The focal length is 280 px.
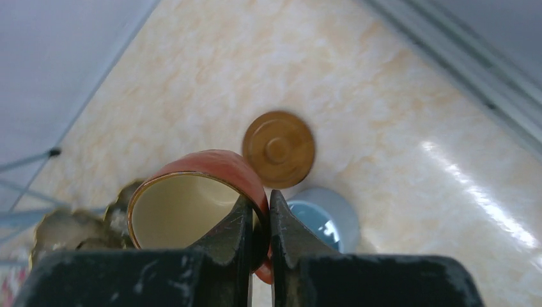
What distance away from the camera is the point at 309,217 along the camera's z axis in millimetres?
292

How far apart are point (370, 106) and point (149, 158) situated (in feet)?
1.257

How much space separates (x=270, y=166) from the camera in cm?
39.3

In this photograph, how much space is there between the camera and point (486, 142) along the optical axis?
0.295 meters

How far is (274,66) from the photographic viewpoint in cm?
40.3

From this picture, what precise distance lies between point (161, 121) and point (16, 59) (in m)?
0.265

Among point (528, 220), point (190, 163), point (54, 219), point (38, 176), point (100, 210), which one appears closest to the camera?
point (190, 163)

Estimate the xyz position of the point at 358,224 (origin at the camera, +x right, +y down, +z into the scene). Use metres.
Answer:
(0.110, 0.087, 0.346)

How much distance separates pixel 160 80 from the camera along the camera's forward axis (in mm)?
495

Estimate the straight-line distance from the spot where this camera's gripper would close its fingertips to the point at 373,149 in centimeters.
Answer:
23.5

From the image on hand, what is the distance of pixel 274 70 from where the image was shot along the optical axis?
1.320 feet

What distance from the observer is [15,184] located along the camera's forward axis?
66.2cm

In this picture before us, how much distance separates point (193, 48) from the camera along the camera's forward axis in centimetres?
46.6

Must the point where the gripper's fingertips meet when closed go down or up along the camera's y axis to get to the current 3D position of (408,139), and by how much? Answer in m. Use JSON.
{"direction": "up", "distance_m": 0.039}

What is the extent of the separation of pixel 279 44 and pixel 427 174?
0.863 feet

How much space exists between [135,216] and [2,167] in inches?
28.59

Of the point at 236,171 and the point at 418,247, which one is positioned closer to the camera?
the point at 236,171

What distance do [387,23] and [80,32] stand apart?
51.8cm

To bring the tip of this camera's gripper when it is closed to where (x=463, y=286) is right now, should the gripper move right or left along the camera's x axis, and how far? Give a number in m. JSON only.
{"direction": "right", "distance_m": 0.026}

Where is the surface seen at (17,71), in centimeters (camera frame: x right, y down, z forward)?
(-45.1, -14.9, 48.6)

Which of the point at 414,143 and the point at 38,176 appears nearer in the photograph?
the point at 414,143

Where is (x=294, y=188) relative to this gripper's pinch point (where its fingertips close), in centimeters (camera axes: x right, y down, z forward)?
(3.7, 2.6, 23.4)

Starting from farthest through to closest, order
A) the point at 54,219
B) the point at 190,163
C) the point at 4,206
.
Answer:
the point at 4,206 > the point at 54,219 > the point at 190,163

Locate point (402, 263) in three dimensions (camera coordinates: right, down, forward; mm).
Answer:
(16, 13, 33)

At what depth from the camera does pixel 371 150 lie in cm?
34.3

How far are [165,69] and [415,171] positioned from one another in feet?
1.420

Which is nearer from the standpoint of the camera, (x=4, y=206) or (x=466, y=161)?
(x=466, y=161)
